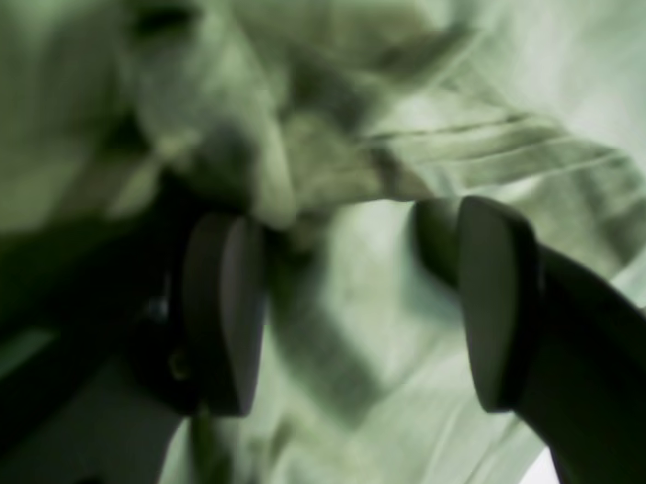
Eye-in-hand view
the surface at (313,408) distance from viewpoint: 14.4 cm
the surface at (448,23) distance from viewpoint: 13.4 cm
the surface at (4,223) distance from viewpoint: 10.4 cm
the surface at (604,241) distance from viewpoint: 15.9 cm
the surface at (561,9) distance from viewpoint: 14.9 cm
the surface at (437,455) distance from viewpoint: 17.4 cm
